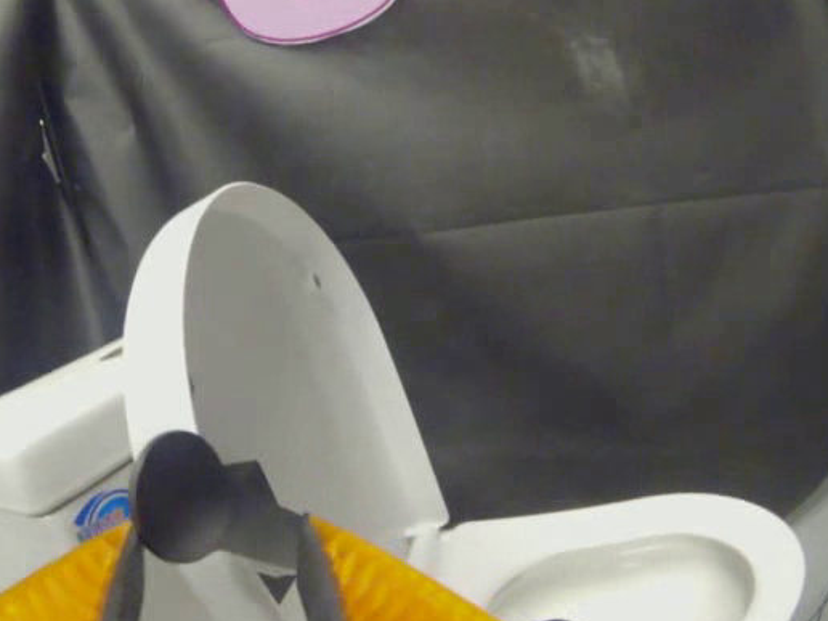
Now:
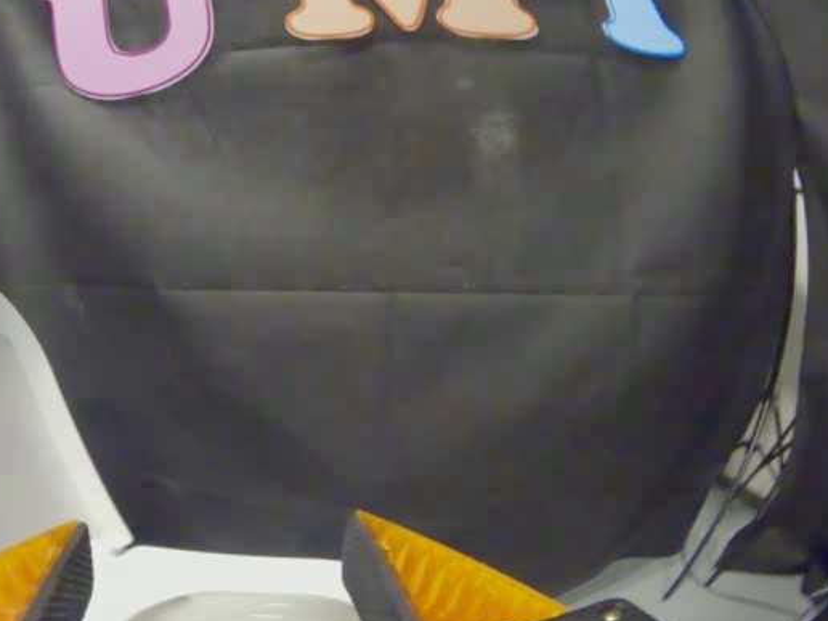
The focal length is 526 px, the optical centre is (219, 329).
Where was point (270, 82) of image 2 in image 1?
[473, 8]
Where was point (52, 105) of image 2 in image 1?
[235, 59]
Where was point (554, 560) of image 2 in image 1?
[795, 470]
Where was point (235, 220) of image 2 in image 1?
[489, 149]
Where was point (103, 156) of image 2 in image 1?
[315, 104]
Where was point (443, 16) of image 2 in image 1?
out of view
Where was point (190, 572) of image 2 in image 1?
[534, 534]
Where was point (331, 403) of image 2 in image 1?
[617, 332]
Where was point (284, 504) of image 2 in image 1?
[575, 450]
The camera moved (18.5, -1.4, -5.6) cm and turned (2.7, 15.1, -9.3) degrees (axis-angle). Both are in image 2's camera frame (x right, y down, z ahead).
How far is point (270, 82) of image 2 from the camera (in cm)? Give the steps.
In image 1: (473, 8)
Lens distortion: too large to triangulate
Depth by eye ~ 63.0 cm
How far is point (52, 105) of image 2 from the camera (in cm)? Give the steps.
In image 1: (235, 59)
Lens distortion: too large to triangulate
Depth by eye ~ 72.5 cm
